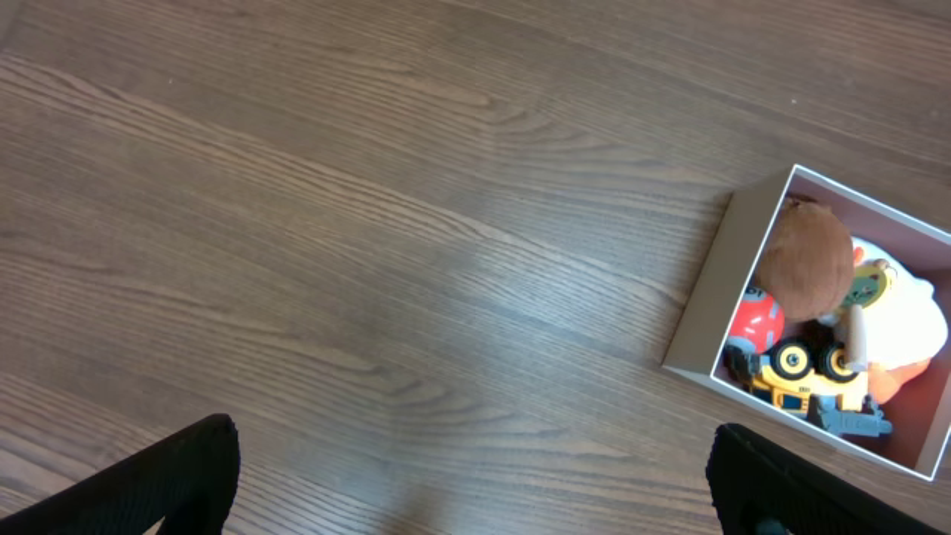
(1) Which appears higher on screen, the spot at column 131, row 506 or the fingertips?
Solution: The fingertips are higher in the picture.
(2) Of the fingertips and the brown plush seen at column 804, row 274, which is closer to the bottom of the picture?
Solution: The fingertips are nearer the bottom of the picture than the brown plush seen at column 804, row 274.
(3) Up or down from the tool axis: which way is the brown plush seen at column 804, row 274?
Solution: It's down.
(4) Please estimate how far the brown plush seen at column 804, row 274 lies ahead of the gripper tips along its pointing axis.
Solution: I'd say 28.2 cm.
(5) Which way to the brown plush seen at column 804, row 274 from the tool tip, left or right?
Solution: It's right for the brown plush seen at column 804, row 274.
